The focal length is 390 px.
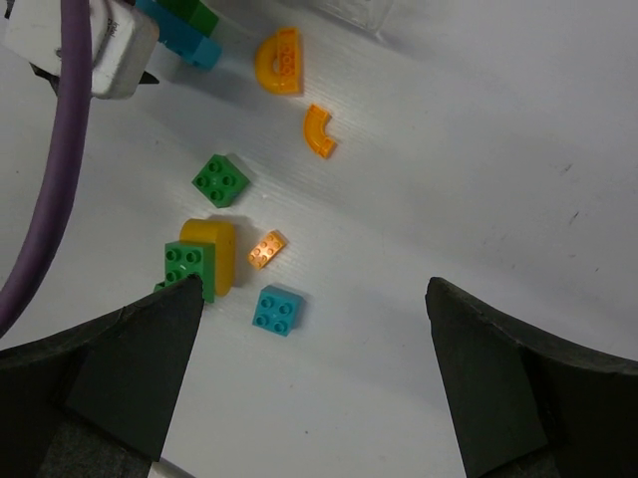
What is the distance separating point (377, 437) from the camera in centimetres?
33.8

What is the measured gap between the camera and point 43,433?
68mm

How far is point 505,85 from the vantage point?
0.286 m

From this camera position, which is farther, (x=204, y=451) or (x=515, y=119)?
(x=204, y=451)

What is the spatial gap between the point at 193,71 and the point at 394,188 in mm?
195

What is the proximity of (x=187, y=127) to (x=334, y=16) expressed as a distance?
0.497 feet

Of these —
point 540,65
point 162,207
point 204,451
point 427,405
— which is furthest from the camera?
point 204,451

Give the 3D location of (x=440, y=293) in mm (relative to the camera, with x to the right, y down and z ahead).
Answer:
(38, 19, 130)

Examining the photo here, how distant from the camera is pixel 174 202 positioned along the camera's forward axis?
0.346 meters

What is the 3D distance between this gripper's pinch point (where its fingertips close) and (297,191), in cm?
18.5

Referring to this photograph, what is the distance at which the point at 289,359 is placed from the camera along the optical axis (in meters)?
0.344

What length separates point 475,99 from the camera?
0.955ft

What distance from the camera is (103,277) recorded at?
1.211ft

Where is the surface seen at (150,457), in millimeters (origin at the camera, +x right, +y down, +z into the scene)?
(-49, 61, 107)

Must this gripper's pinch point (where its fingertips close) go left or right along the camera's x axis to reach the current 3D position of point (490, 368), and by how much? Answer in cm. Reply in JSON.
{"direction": "right", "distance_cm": 4.3}

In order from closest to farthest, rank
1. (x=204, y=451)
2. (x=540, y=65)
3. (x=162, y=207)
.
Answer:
1. (x=540, y=65)
2. (x=162, y=207)
3. (x=204, y=451)

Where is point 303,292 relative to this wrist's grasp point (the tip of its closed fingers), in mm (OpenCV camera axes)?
(-15, 29, 185)

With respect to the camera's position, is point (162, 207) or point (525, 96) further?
point (162, 207)

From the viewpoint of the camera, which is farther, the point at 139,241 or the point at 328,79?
the point at 139,241

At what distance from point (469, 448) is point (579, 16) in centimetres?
30.4

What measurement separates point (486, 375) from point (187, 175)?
30.7 centimetres

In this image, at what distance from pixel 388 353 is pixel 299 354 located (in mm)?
77

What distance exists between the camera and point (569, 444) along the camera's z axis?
6.4cm

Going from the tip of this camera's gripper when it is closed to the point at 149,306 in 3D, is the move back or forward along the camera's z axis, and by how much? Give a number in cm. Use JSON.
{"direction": "back", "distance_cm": 4.1}

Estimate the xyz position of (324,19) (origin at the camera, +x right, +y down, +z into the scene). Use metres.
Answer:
(-0.002, -0.170, 0.304)

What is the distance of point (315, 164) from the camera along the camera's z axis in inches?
12.56

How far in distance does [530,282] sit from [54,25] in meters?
0.325
